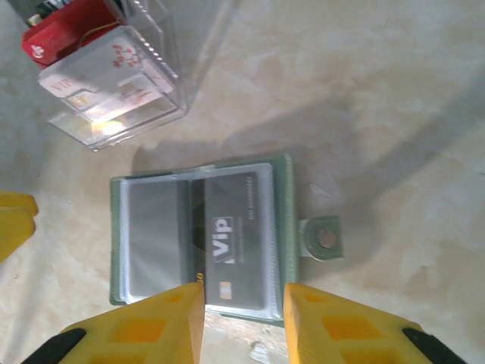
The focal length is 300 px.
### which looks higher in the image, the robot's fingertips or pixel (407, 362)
The robot's fingertips

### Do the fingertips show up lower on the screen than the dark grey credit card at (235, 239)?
Yes

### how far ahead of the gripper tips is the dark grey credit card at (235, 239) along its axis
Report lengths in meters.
0.094 meters

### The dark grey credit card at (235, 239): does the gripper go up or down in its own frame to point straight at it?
Down

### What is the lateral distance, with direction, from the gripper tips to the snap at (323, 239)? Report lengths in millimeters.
Right 39 millimeters

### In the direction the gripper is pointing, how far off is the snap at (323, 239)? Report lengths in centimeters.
5.1 centimeters

